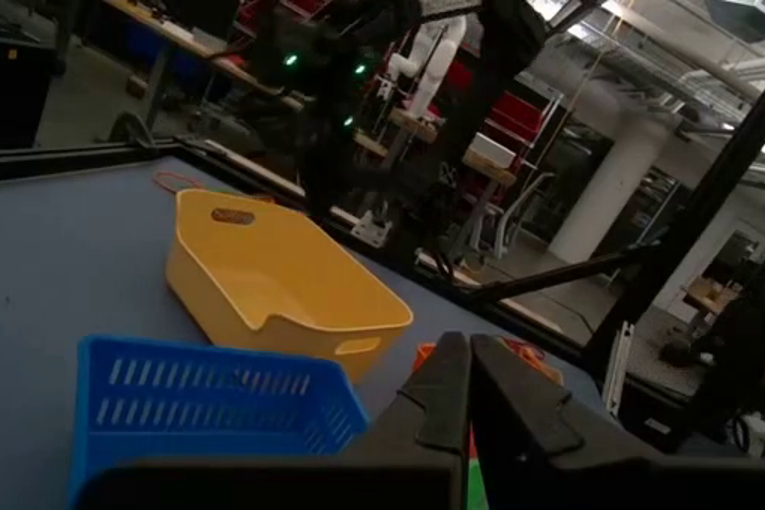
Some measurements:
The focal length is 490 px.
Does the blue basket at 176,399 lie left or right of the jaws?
left
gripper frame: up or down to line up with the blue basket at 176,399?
down
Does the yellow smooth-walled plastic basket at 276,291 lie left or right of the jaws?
left
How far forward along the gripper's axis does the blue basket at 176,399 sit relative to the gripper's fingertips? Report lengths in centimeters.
15.0 cm
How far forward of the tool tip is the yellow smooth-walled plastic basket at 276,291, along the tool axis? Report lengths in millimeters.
372 mm
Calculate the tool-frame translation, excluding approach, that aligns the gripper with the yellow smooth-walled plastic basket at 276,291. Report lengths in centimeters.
16.9 cm left and 13.4 cm down
